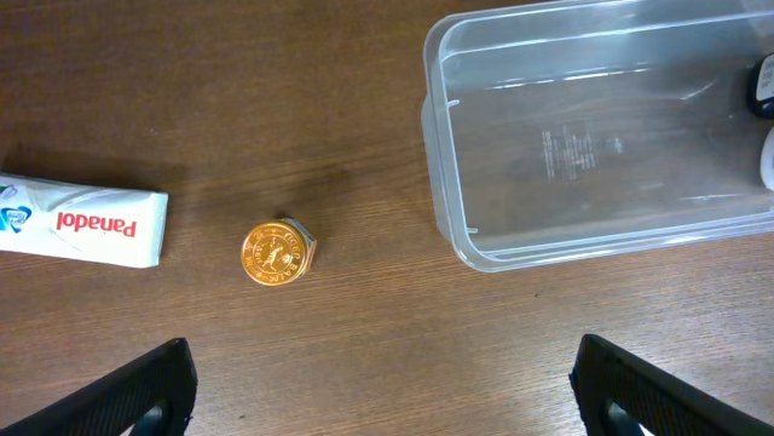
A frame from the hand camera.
Please estimate the fingertips' distance from the white Panadol box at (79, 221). 10.1 in.
Compute the lateral displacement of the gold disc from the center of the fingertips. Left by 2.6 in.
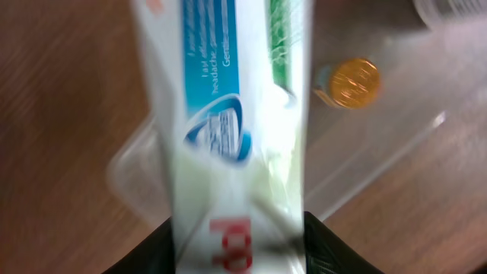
Please estimate the fingertips' distance from the orange disc at (354, 82). 6.0 in.
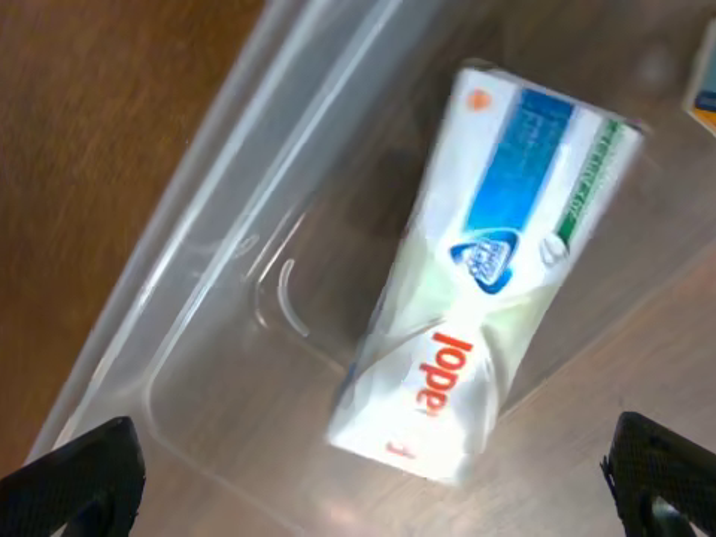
Please estimate the fingertips' distance from the container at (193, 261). 4.9 in.
